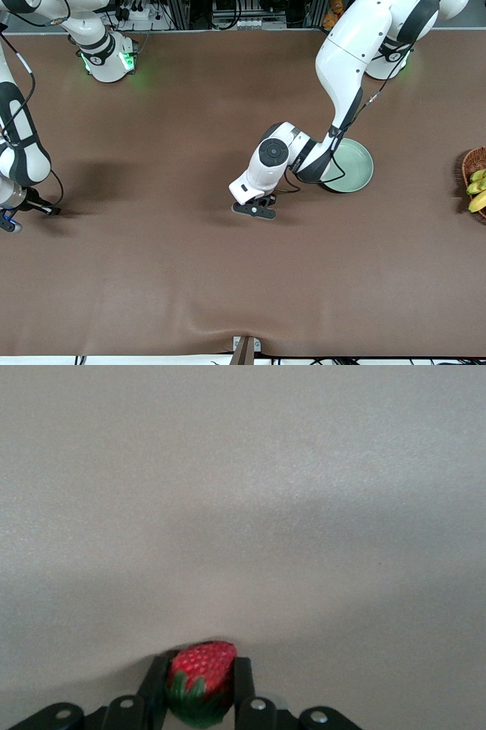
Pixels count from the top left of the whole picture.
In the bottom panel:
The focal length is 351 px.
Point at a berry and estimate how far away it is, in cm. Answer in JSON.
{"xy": [199, 681], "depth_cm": 14.0}
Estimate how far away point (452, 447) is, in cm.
17.3
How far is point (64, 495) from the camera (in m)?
0.149
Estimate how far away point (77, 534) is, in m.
0.151
